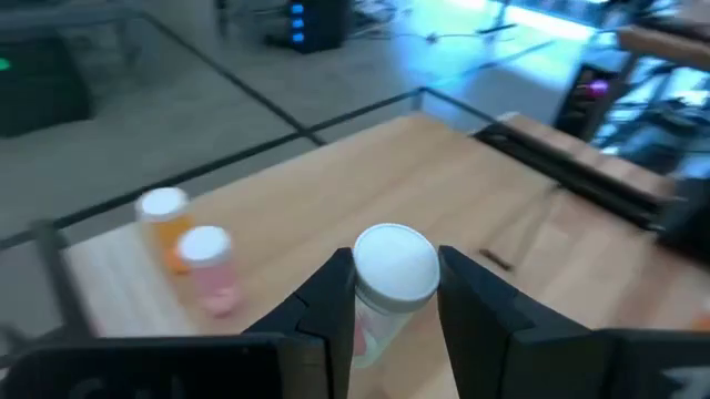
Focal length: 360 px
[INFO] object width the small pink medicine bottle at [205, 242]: 3 cm.
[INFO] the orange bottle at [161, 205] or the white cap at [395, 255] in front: The white cap.
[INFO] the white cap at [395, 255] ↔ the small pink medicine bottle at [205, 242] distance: 14 cm.
